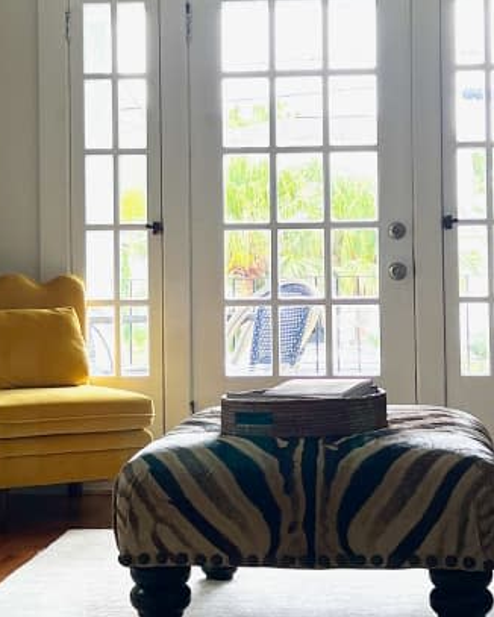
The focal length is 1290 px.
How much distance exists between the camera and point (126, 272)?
5.22 meters

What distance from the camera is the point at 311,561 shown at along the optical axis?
2.58 metres

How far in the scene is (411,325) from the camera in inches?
200

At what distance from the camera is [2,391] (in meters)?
4.68

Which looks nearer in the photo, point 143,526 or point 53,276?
point 143,526

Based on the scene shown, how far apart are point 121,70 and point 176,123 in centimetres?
32

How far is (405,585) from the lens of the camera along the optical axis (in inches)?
137

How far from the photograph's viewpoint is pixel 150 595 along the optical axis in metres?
2.68

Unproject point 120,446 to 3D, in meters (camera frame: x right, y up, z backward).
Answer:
(-0.44, -0.48, -4.53)

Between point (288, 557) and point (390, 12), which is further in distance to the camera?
point (390, 12)

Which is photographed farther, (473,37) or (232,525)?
(473,37)

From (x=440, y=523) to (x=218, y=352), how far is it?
2693 millimetres

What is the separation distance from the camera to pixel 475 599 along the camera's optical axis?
2.59 metres

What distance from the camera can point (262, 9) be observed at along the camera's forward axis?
5158 mm

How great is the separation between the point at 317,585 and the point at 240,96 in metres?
2.33

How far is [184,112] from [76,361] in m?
1.10

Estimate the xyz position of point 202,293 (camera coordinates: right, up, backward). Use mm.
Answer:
(-179, 61, -5173)

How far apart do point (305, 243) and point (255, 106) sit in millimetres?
583

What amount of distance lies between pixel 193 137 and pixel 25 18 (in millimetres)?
860

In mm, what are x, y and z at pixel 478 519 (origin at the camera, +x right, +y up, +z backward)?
(448, -408, -2510)

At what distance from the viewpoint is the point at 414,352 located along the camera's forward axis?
508 cm
